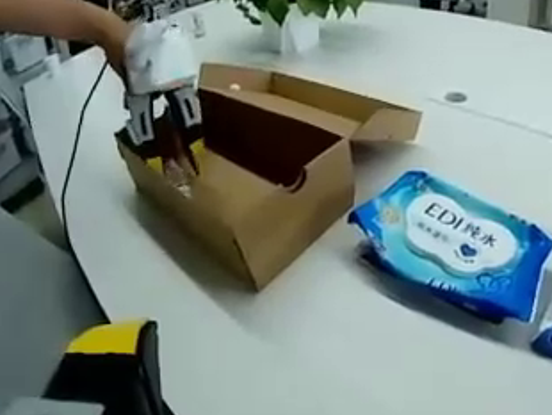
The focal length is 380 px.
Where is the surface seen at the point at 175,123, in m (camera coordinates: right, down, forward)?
(-0.133, -0.102, 0.464)

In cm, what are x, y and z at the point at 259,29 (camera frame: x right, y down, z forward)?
(-7.5, -55.9, 110.4)

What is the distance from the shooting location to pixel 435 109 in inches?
21.39

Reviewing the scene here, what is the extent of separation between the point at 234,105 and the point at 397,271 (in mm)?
315

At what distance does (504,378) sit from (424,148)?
32.8cm

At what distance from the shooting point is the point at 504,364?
0.785 feet

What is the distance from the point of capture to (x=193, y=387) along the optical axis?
294mm

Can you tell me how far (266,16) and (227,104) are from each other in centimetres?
42.7

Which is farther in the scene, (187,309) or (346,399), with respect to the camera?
(187,309)

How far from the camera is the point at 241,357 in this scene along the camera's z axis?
30.8 centimetres

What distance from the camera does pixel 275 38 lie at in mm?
857

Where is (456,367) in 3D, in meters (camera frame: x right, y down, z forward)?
(0.133, 0.132, 0.252)

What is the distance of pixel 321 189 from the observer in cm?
36.4

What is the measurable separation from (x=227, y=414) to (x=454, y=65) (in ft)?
2.398

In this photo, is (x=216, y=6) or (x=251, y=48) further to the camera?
(x=216, y=6)

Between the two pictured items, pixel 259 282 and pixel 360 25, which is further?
pixel 360 25

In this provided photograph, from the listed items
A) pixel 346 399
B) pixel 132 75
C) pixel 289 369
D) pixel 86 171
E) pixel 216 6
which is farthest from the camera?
pixel 216 6

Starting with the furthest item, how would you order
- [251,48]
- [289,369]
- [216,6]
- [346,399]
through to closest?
[216,6] > [251,48] > [289,369] > [346,399]

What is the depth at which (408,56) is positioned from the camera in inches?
28.92

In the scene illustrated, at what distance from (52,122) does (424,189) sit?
3.091 feet

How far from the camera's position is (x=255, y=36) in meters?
1.042

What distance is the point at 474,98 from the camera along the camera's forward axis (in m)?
0.550

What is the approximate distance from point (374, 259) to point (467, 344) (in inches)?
4.93
